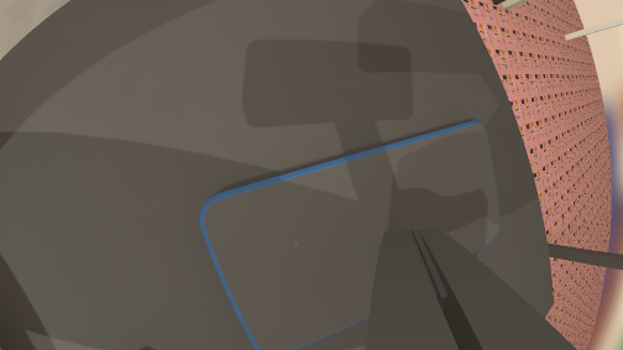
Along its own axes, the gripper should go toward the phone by 2.7cm to the left and 0.5cm up.
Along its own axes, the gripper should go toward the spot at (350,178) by 2.1cm to the left and 2.2cm up.
